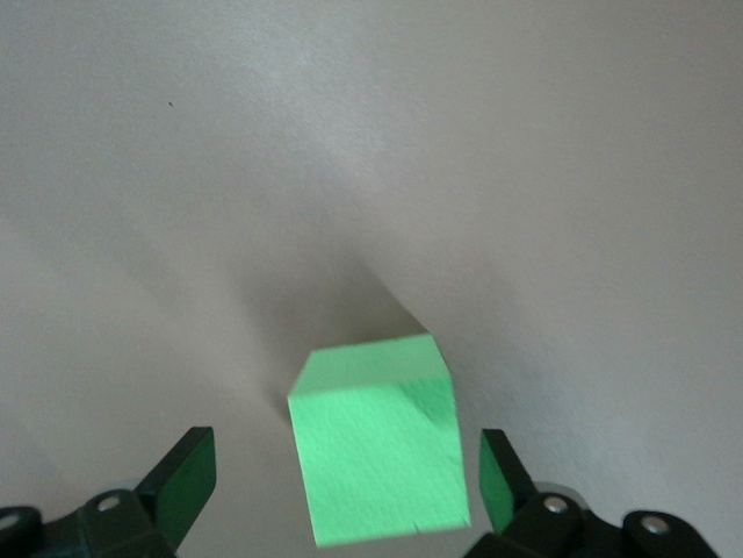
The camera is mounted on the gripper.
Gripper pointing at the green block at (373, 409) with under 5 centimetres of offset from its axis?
yes
